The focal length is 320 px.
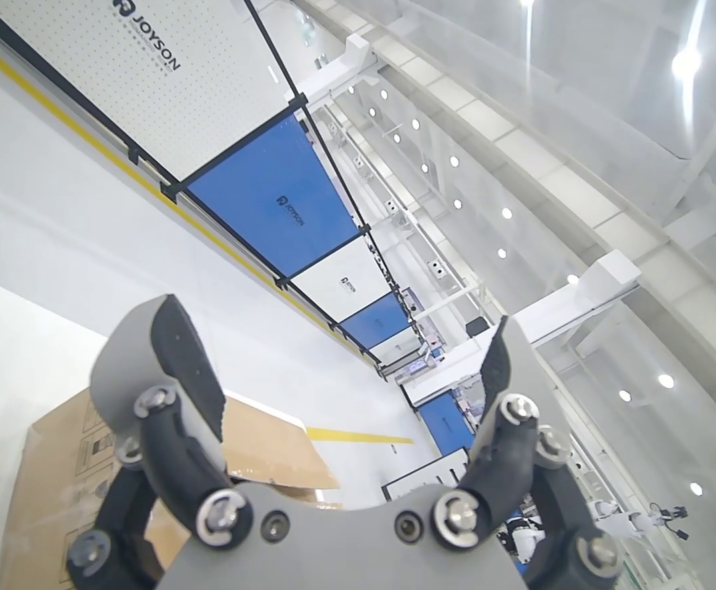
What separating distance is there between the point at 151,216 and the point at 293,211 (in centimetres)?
118.4

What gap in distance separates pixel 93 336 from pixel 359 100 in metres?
8.801

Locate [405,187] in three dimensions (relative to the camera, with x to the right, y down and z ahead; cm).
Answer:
(111.3, -254.5, 759.0)

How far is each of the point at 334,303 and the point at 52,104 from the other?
121.63 inches

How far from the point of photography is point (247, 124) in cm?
207.7

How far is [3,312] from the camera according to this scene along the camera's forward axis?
33.4cm

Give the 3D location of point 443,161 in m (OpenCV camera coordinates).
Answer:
(1.941, -3.061, 7.369)

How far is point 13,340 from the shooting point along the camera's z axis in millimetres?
330

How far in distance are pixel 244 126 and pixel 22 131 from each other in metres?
1.179

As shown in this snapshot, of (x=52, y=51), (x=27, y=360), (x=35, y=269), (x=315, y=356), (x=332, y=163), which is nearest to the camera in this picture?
(x=27, y=360)

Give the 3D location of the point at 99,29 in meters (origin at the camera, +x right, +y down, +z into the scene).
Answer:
(-1.283, -1.320, 1.431)

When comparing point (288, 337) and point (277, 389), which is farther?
point (288, 337)

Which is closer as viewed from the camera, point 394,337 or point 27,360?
point 27,360

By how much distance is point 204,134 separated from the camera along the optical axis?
200.9 cm

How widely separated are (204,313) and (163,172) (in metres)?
1.064

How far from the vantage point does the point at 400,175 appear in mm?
7635

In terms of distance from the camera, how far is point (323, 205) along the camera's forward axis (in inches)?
112.31

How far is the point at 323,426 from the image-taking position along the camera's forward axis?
2479 mm

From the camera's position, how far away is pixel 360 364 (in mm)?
5022

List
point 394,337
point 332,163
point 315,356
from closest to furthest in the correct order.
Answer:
point 332,163
point 315,356
point 394,337

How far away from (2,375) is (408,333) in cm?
554.7

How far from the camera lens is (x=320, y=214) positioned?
290.7 centimetres

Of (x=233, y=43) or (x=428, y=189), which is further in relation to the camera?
(x=428, y=189)
